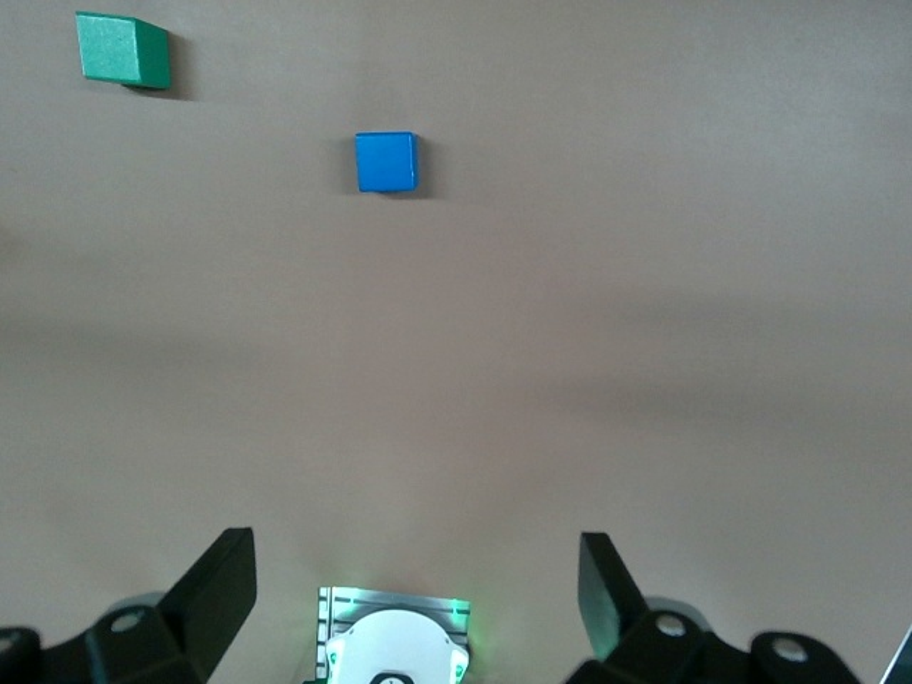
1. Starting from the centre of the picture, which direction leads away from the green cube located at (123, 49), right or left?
right
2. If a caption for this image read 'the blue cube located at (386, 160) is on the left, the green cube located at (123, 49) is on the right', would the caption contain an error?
yes
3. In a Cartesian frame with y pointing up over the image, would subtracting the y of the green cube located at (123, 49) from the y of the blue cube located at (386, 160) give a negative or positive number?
negative
